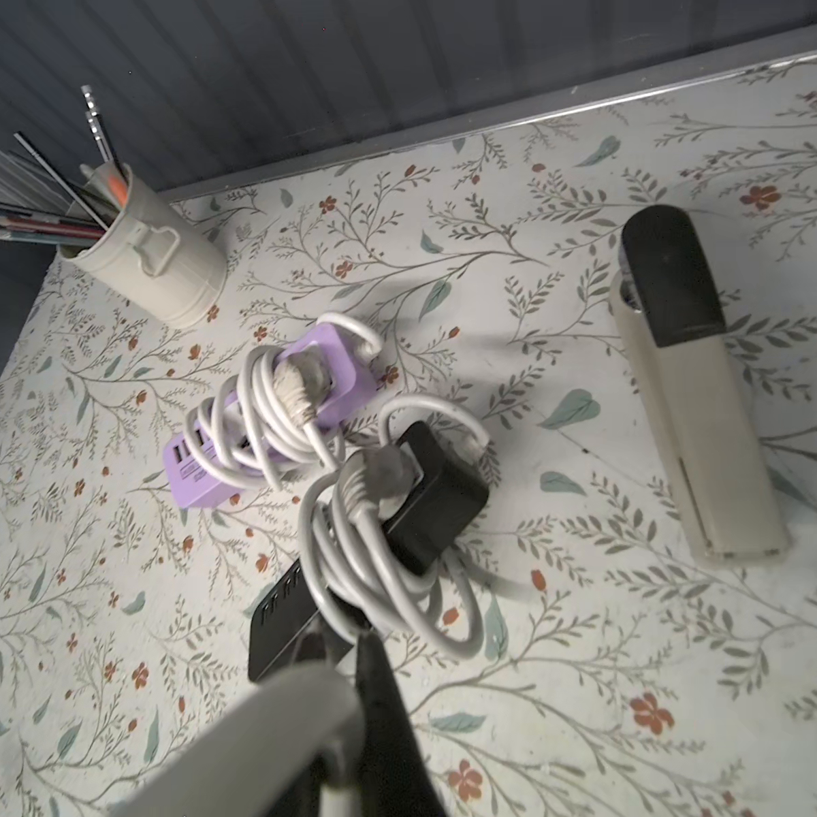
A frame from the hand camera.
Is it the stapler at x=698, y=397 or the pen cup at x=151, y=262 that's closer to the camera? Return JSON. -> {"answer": "stapler"}
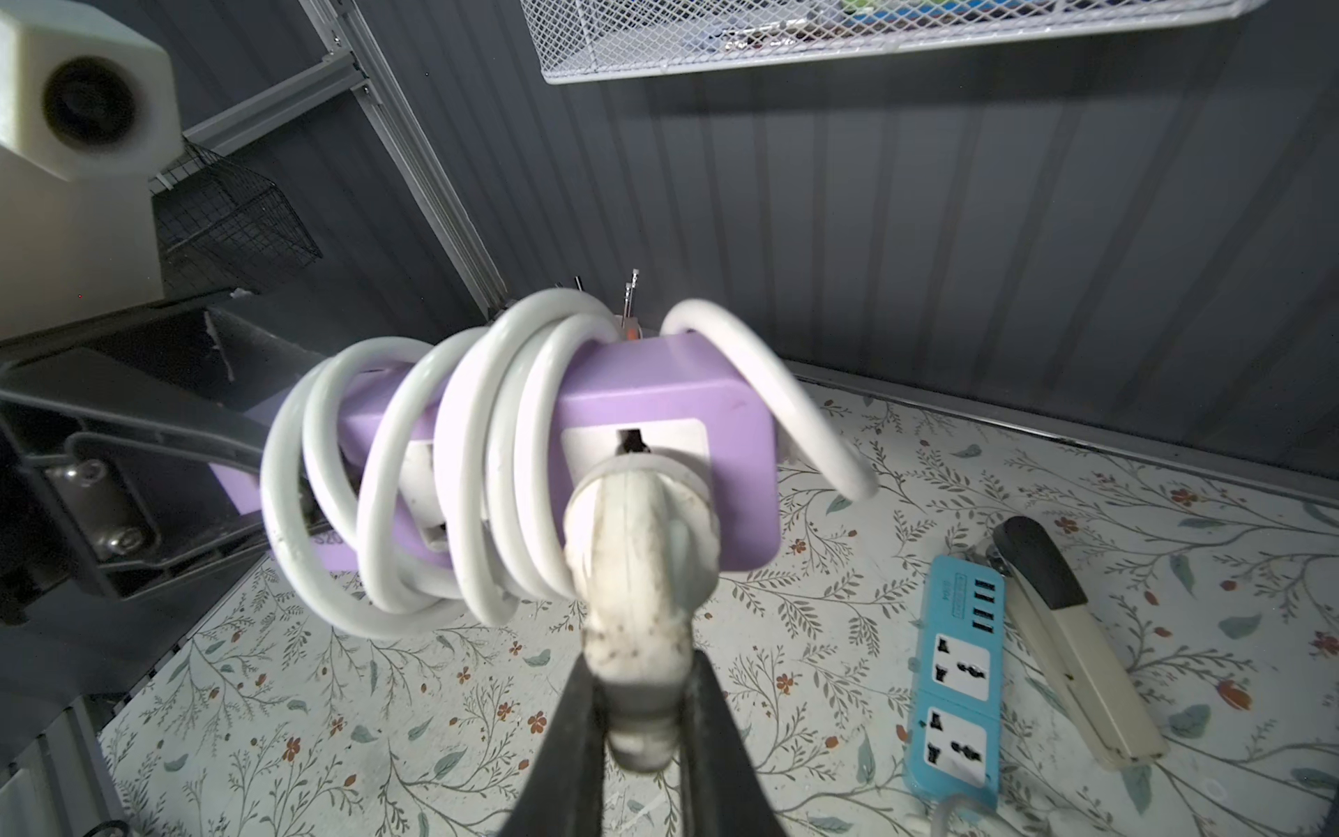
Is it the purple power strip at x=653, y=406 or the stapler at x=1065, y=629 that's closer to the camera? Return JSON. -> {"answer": "purple power strip"}
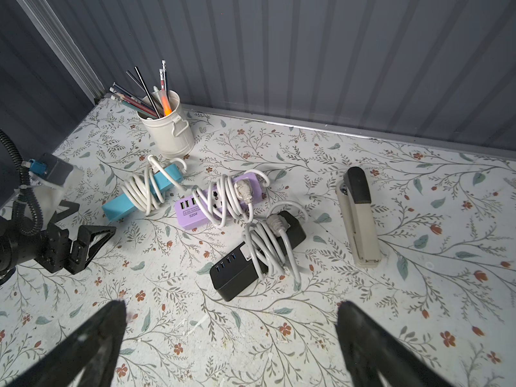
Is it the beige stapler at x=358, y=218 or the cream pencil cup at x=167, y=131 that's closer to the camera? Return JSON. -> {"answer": "beige stapler"}
